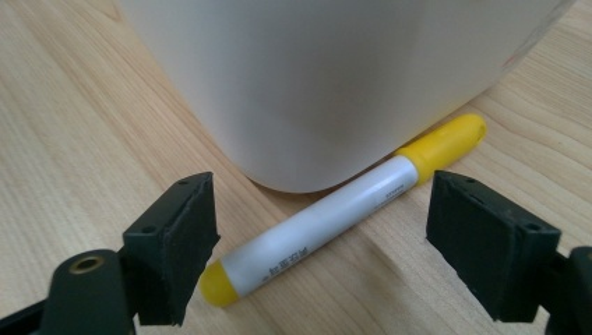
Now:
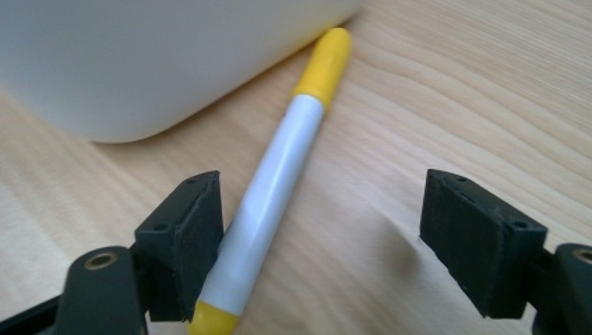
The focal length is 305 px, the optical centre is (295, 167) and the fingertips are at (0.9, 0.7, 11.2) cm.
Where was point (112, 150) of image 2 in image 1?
[276, 196]
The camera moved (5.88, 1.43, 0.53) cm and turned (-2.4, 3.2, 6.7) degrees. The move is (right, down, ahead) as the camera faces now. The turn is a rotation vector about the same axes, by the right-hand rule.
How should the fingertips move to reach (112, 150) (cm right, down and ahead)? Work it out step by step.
In image 1: (276, 196)
Lens distortion: small
Without the rotation = (276, 196) rotated by (2.4, -3.2, -6.7) degrees = (262, 186)
Parallax in x = 262 - 112 = 150 px
Pixels from centre = 262 - 295 = -33 px
Depth = (focal length * move right - pixels from centre * move ahead) / parallax = (305 * 5.88 - (-33) * 0.53) / 150 = (1793.4 - (-17.49)) / 150 = 1810.89 / 150 = 12.1 cm
Right of the camera = (x - centre x) * depth / focal length = (112 - 295) * 12.1 / 305 = -7.3 cm
Down from the camera = (y - centre y) * depth / focal length = (150 - 167) * 12.1 / 305 = -0.7 cm
From the fingertips = (right, down, depth) - fingertips = (-7.3, -0.7, 12.1) - (0.9, 0.7, 11.2) = (-8.2, -1.4, 0.9) cm
Between the fingers? no
